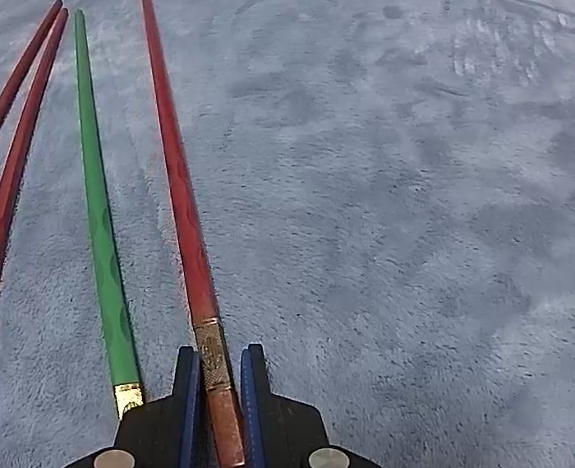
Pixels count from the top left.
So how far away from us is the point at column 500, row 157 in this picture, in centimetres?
The camera is 16.2 centimetres from the point at column 500, row 157.
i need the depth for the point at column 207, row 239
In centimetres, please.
14.9 centimetres or so.
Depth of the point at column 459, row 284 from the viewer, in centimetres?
I'd say 13.7 centimetres.
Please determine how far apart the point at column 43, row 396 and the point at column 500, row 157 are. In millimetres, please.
Roughly 161 millimetres in a straight line.
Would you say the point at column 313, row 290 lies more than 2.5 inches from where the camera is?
yes
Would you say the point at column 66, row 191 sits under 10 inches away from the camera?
yes
